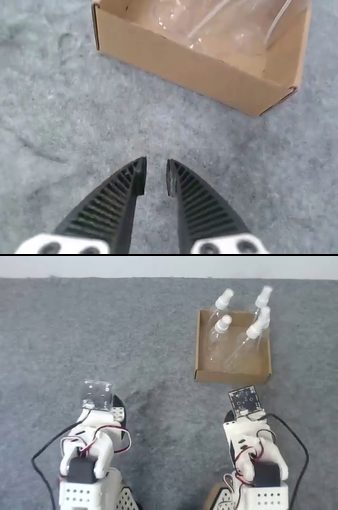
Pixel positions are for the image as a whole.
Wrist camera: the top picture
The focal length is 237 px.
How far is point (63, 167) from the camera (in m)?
0.177
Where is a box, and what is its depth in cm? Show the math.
Position in the image: (179, 63)
Endpoints: (107, 54), (303, 61)
Span in the image = √((303 - 107)² + (61 - 54)²) = 196 px
Actual span ≈ 15.9 cm
Depth = focal length · actual span / span in the image = 237 · 15.9 / 196 = 19.2 cm
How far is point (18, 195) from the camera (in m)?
0.165
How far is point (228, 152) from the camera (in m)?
0.197
